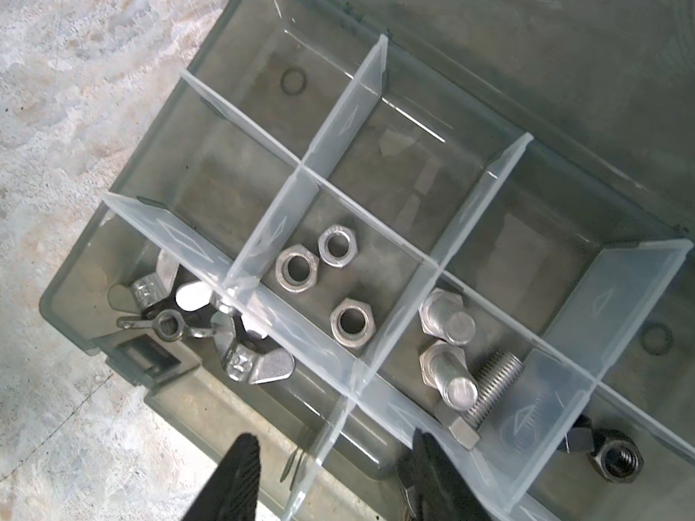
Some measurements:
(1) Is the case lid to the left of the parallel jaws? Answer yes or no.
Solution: No.
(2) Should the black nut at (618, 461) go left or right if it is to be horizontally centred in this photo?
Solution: Left.
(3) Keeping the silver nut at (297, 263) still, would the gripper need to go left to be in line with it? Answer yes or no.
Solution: Yes.
